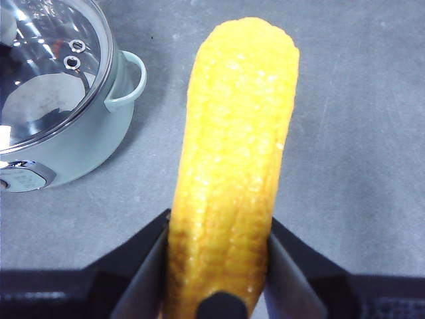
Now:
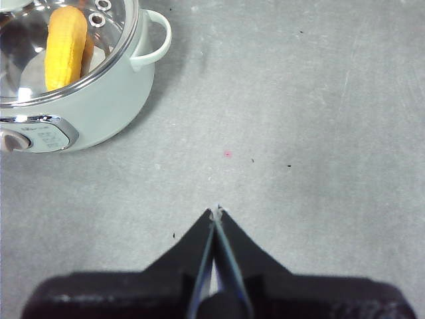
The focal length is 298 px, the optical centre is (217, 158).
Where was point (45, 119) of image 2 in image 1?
[20, 165]
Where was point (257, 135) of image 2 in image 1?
hidden
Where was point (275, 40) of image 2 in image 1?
hidden
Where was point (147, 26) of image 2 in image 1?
[122, 66]
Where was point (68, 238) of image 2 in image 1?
hidden
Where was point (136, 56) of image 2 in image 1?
[110, 98]
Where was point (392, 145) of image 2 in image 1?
[369, 172]
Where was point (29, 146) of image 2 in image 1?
[7, 187]
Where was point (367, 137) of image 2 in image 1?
[345, 165]
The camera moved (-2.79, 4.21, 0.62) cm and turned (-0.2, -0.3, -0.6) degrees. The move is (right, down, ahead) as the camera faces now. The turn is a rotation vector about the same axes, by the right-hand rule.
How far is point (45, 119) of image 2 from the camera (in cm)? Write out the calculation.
In image 1: (20, 165)
Lens distortion: small
Corrected for the turn = (20, 165) rotated by (0.2, 0.3, 0.6) degrees = (22, 162)
Disparity in y = 162 - 119 = 43 px
Pixels from centre = 162 - 158 = 4 px
Depth = (focal length × move down - pixels from centre × move ahead) / disparity = (298 × 4.21 - 4 × 0.62) / 43 = (1254.58 - 2.48) / 43 = 1252.1 / 43 = 29.1 cm
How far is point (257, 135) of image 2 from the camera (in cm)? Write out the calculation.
In image 1: hidden, so can't triangulate
Depth ≈ 43.8 cm
